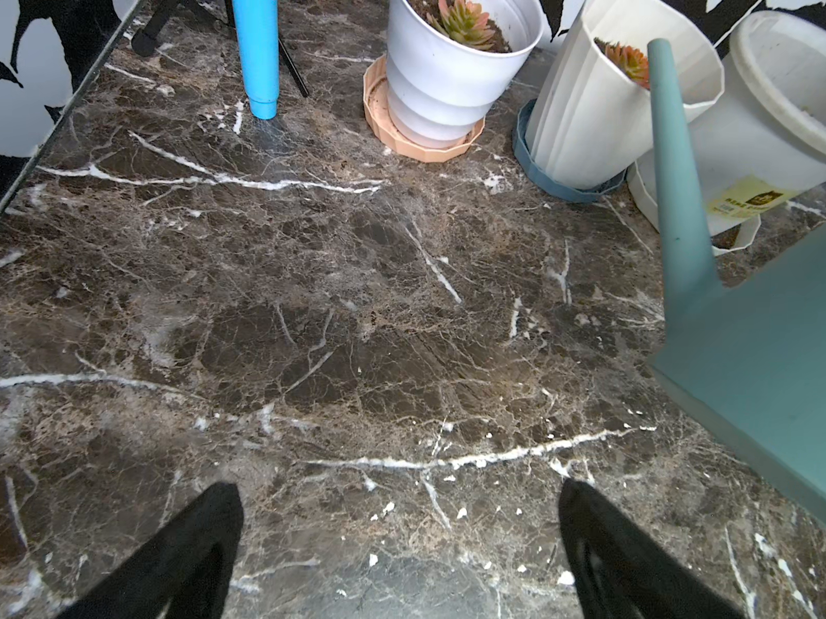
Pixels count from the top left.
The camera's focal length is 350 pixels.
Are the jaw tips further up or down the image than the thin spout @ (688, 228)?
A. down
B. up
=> A.
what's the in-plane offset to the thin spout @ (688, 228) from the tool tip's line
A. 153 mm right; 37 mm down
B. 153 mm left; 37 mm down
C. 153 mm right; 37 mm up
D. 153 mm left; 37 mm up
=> C.
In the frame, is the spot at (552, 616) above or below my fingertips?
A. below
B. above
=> A.
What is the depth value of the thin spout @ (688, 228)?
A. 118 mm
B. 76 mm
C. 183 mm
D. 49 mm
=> C.
